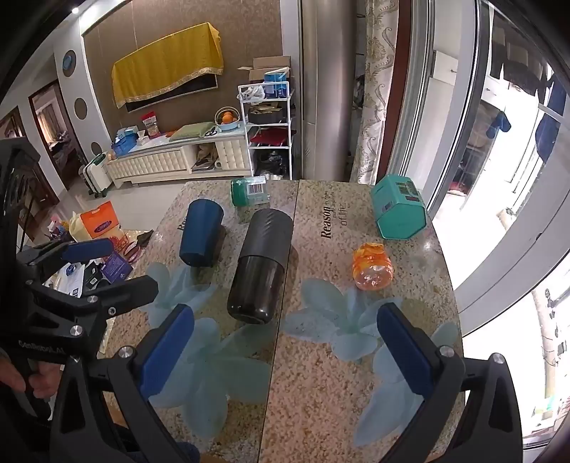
**is a 10 cm opening between the fingers too small for the green-lidded jar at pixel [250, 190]?**
no

**So if the textured cap at pixel [270, 232] were to go to where the black tumbler at pixel [264, 256] is, what's that move in the camera's left/right, up/down and forward/back? Give it in cm.**
0.7 cm left / 3.5 cm down / 2.5 cm back

